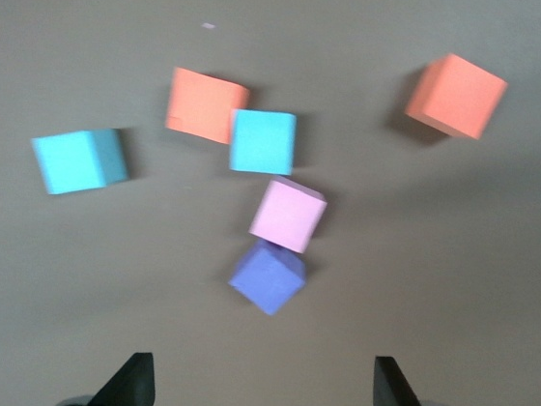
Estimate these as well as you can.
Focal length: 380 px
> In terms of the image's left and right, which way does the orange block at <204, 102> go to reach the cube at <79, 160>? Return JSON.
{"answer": "left"}
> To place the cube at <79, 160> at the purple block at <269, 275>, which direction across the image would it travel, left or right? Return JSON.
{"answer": "right"}
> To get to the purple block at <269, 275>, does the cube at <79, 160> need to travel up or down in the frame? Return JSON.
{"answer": "down"}
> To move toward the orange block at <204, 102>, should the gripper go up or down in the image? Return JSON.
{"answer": "up"}
